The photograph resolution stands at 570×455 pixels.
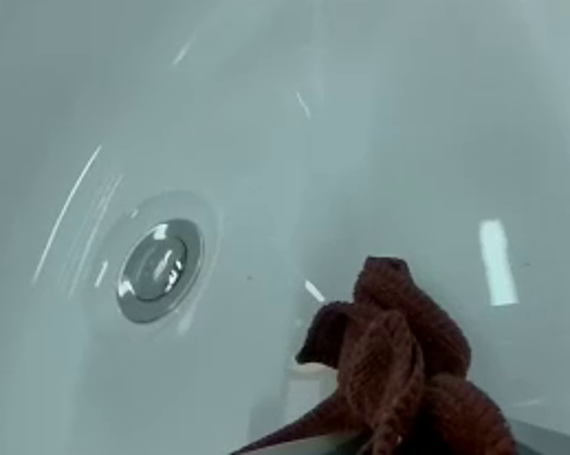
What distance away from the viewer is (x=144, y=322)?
0.645 feet

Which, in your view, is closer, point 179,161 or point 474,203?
point 474,203

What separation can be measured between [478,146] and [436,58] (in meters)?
0.092

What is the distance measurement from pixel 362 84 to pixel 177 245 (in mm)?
158

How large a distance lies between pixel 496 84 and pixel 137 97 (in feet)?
1.028

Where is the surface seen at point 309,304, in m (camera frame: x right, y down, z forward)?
(0.010, 0.036, 0.154)

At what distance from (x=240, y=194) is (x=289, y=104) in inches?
3.07

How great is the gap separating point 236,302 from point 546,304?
5.79 inches

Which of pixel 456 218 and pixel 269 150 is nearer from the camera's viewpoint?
pixel 456 218

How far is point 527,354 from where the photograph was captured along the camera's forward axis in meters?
0.099

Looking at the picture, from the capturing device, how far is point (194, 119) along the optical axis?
0.280 metres

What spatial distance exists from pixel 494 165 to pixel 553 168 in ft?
0.105

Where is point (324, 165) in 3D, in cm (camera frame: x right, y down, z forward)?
(2.2, -3.6, 19.4)

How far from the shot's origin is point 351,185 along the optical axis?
178mm

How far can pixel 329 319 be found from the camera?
0.128 meters

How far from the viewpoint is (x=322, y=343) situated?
0.432 ft

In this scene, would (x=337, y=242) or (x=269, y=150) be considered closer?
(x=337, y=242)

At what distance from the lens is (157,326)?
0.624ft

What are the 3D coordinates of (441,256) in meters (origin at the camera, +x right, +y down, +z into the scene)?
(0.069, 0.012, 0.136)

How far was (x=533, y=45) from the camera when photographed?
0.592 feet

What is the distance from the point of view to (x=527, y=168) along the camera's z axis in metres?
0.138
